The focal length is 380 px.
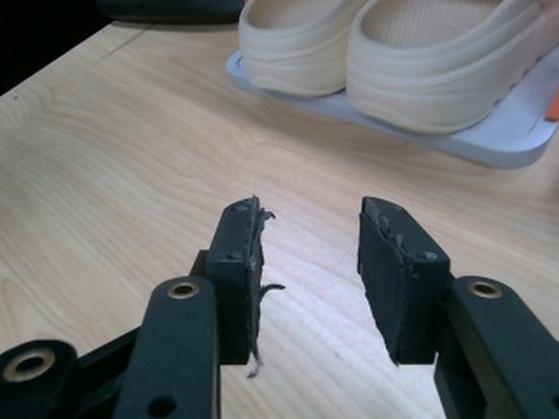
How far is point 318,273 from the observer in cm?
19.4

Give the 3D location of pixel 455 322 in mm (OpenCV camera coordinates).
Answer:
(32, 21, 69)

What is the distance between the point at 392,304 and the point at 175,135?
0.250 m

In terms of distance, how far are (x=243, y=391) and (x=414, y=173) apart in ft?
0.479

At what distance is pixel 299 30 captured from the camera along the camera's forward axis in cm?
22.2

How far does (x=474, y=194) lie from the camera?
0.652 feet

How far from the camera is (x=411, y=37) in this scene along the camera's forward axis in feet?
0.738

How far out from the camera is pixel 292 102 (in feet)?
0.918

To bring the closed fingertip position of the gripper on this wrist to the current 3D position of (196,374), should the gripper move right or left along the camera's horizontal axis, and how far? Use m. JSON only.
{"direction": "left", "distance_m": 0.020}

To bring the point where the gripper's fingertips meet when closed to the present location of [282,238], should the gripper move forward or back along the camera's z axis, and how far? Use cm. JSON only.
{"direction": "forward", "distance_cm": 10.0}

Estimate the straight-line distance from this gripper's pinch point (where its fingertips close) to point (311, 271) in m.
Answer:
0.088

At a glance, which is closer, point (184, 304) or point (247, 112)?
point (184, 304)

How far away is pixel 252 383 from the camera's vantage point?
170mm

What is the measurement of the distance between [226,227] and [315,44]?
177mm

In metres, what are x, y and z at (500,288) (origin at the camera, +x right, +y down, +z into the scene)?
(0.041, 0.015, 0.071)

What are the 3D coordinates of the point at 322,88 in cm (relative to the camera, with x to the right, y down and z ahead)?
(2.8, -7.9, 24.8)

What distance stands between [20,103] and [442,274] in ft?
1.513

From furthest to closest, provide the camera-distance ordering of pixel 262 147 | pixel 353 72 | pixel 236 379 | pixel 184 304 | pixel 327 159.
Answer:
pixel 262 147 → pixel 327 159 → pixel 353 72 → pixel 236 379 → pixel 184 304

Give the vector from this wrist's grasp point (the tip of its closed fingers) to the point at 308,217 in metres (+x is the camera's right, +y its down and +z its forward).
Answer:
(0.007, -0.002, 0.104)

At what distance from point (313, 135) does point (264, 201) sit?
0.200 ft

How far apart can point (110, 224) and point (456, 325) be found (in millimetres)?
235

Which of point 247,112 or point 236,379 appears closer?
point 236,379

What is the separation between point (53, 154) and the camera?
0.323 metres

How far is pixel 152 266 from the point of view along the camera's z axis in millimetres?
223

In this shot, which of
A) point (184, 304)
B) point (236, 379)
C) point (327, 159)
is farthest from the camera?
point (327, 159)

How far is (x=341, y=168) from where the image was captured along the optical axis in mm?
233

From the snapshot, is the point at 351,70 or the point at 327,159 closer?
the point at 351,70
